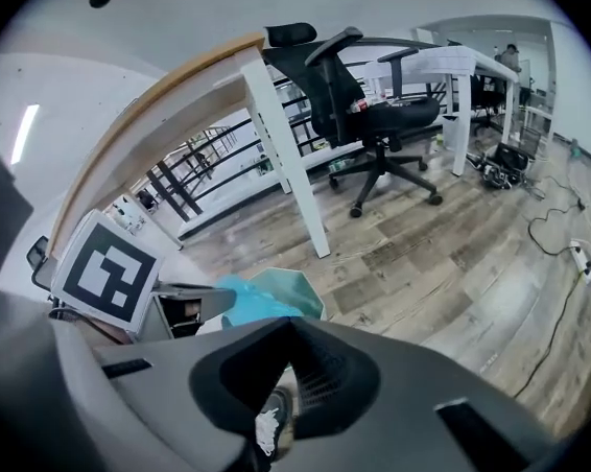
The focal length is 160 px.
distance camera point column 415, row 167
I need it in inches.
35.2
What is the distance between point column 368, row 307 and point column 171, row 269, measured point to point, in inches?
53.5
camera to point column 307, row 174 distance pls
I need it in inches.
50.4
